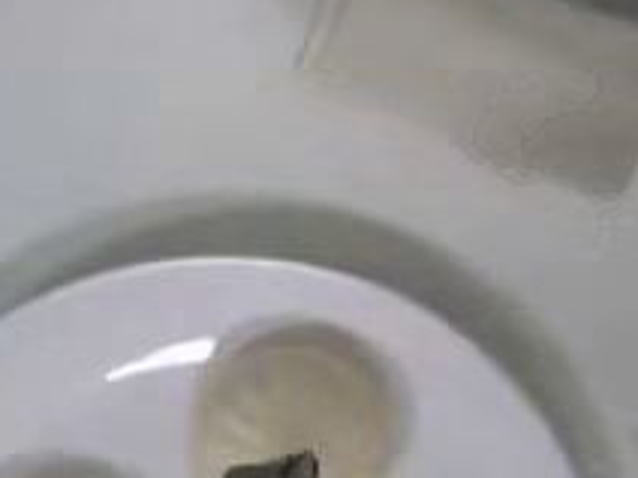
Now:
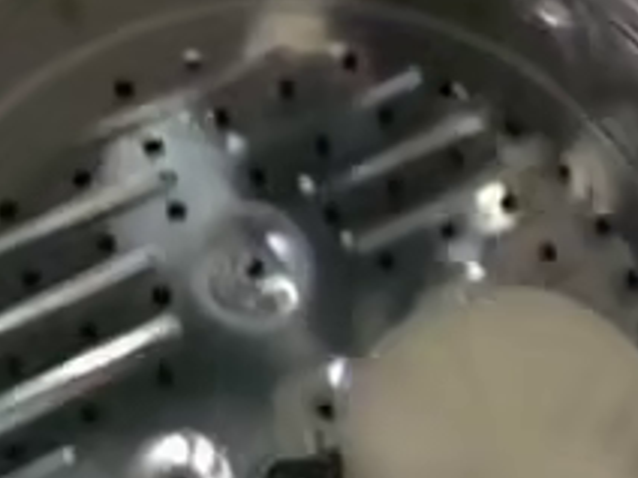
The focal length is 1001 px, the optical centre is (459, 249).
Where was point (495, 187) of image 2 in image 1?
out of view
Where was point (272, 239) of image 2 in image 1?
out of view
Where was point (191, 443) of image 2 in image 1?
out of view
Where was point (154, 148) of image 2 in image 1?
out of view
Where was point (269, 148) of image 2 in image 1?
out of view
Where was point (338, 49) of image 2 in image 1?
out of view
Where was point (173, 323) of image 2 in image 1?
out of view
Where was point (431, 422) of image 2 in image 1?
out of view
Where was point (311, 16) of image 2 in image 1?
out of view
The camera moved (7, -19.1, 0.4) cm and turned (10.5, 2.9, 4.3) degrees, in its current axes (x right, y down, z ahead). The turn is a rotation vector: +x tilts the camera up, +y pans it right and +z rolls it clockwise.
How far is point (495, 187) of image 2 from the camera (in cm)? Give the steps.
Match in image 1: out of view, so can't triangulate
Depth by eye ~ 35.2 cm
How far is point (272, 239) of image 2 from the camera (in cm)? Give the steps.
Match in image 1: out of view, so can't triangulate
Depth by eye ~ 33.1 cm
